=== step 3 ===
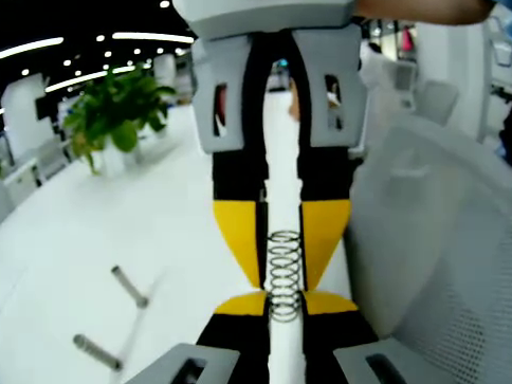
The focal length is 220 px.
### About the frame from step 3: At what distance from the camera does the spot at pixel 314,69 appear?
The depth is 8.6 cm.

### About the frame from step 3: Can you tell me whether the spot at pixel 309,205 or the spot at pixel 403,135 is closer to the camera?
The spot at pixel 309,205, I think.

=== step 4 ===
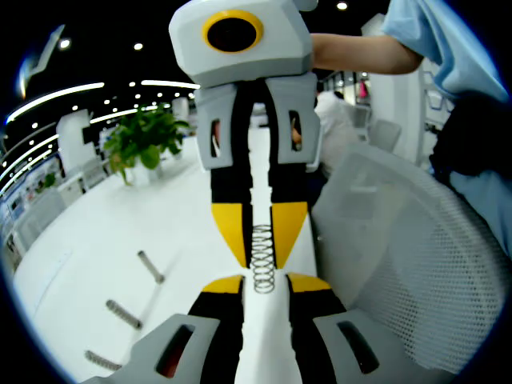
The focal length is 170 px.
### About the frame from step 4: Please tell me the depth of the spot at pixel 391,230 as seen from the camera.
Looks like 14.3 cm.

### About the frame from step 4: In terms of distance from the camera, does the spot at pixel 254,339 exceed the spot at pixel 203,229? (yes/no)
No.

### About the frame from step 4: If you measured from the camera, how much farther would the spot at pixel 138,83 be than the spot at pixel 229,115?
Something like 302.4 cm.

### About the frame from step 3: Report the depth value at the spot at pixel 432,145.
Estimated at 16.1 cm.

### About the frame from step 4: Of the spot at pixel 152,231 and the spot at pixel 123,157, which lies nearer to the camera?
The spot at pixel 152,231 is closer to the camera.

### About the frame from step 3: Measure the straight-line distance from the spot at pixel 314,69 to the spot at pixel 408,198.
Around 16.7 cm.

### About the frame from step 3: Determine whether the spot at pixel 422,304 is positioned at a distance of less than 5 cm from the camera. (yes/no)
No.

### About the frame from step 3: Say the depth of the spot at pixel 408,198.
Somewhere near 18.2 cm.

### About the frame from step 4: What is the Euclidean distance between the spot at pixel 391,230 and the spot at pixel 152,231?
About 40.0 cm.

